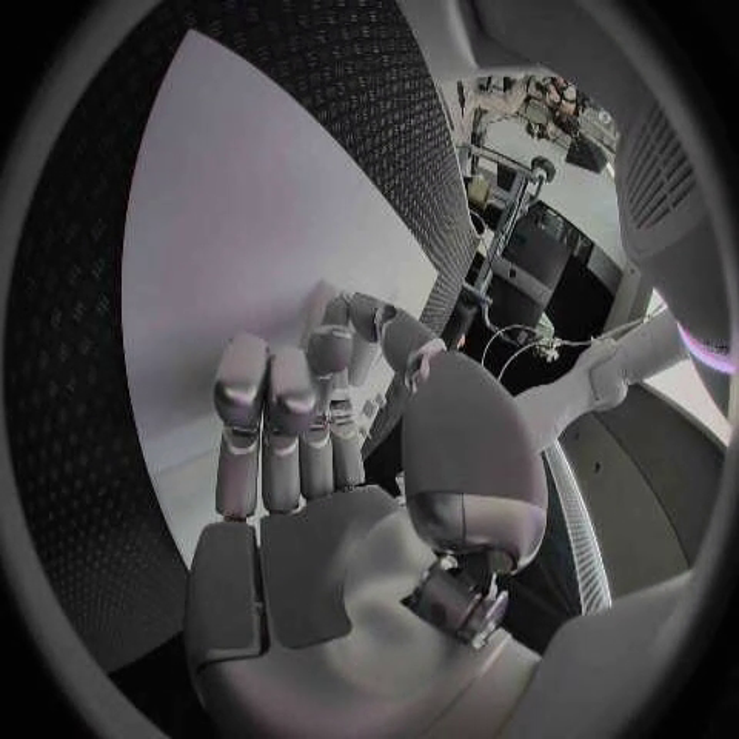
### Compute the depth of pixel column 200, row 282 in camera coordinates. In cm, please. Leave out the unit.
7.3

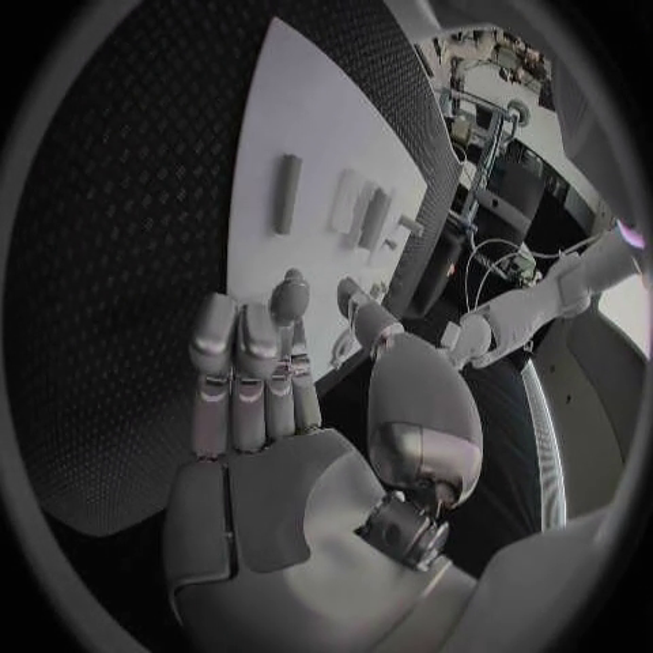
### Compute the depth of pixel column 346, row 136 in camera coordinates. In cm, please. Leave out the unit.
14.0

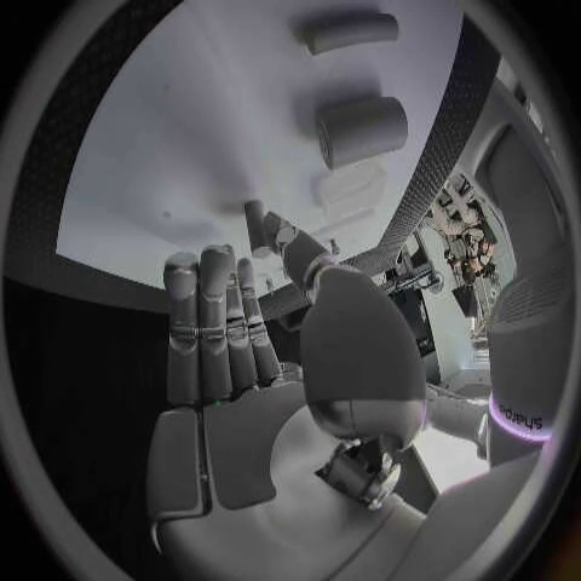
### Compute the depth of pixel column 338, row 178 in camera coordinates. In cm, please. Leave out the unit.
14.2

